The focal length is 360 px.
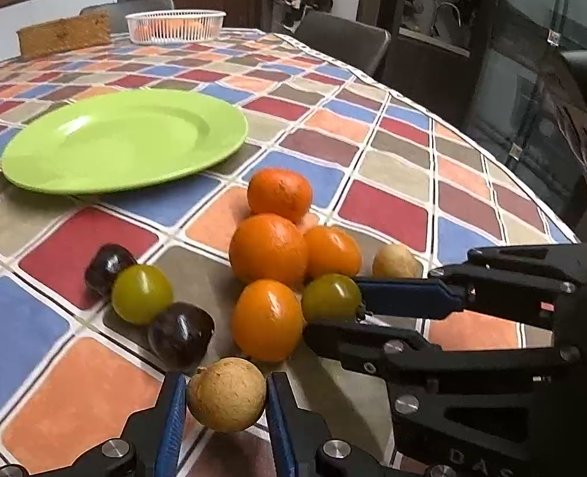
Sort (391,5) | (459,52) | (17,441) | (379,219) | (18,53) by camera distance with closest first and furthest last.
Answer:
(17,441), (379,219), (18,53), (391,5), (459,52)

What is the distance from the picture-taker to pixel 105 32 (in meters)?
0.747

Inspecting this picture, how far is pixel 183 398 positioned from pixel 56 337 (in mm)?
82

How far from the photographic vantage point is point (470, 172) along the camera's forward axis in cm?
38.7

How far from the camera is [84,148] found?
272mm

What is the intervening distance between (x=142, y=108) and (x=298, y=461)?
36.8 cm

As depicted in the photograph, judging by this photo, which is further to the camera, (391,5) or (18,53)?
(391,5)

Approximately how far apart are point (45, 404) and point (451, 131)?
0.561m

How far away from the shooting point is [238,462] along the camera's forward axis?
0.375 ft

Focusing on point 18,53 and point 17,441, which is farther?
point 18,53

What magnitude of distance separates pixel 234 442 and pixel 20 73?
849 mm

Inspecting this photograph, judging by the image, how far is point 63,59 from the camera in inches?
24.87

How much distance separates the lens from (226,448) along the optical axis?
0.387ft

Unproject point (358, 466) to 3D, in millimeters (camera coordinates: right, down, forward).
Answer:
(17, 50, 68)

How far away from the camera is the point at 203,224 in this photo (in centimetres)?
21.8

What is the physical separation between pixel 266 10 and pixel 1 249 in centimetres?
242.0

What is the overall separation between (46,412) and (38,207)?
6.29 inches

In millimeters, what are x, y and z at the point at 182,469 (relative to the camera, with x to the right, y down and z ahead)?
(-38, 85, 107)

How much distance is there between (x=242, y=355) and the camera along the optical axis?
0.153 metres

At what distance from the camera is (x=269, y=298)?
0.146 metres

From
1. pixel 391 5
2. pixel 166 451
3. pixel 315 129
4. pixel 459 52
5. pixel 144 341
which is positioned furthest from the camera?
pixel 459 52

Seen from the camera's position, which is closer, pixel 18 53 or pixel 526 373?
pixel 526 373

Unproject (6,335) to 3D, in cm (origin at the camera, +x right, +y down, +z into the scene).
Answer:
(-14.0, 4.4, 12.9)
